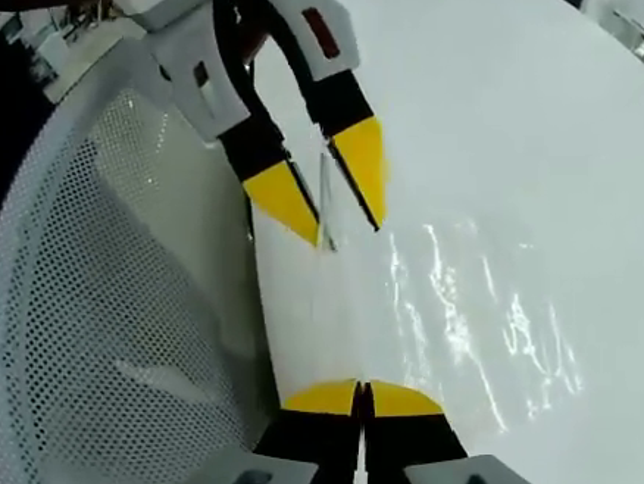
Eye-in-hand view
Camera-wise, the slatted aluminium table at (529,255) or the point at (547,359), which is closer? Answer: not visible
How far does the point at (305,233) lie from the point of view of this shot? Answer: ~14 cm
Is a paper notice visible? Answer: no
Locate the table and estimate the distance from the camera (centimeters). Answer: (552,116), 30 cm
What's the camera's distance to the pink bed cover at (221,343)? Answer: not in this picture
Can you tell how far the point at (538,109) is from the camera? Answer: ~31 cm
